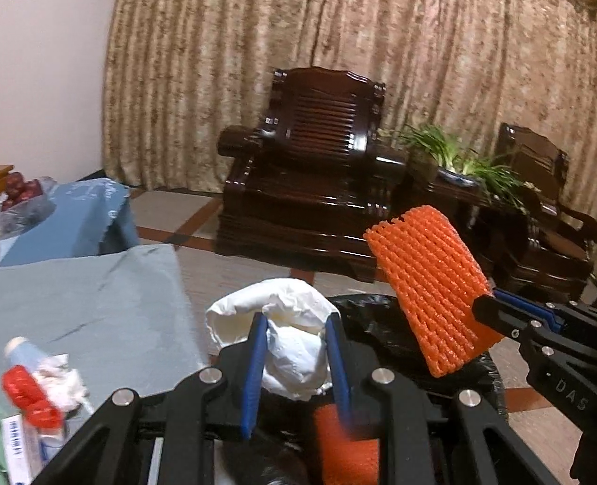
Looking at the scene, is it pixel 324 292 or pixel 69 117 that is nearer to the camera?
pixel 324 292

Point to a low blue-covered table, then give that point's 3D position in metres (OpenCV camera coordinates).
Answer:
(68,221), at (-0.610, -0.062, 0.592)

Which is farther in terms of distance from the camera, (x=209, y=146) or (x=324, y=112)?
(x=209, y=146)

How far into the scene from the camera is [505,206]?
1.303 meters

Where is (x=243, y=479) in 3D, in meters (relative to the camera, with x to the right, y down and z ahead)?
(-0.047, 0.200, 0.182)

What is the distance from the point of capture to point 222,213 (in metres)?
1.358

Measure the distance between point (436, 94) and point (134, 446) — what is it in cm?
208.3

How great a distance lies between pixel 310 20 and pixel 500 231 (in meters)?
1.778

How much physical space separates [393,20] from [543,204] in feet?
4.845

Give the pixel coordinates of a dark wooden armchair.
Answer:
(318, 179)

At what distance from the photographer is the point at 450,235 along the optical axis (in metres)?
0.195

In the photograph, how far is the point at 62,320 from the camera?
0.321 m

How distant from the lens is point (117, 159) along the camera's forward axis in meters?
2.101

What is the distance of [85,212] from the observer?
65.0cm

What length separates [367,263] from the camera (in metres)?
1.330

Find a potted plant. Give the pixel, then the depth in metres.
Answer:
(460,160), 1.392 metres

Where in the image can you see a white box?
(19, 452)

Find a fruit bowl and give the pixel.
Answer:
[19, 197]

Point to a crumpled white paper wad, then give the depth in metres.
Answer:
[290, 334], 0.124 metres

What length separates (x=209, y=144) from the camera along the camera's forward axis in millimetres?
2040

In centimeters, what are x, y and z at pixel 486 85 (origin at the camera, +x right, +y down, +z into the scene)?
(130.8, -110.8, 148.5)

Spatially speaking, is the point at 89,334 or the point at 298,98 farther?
the point at 298,98

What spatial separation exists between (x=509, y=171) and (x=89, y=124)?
122.94 inches
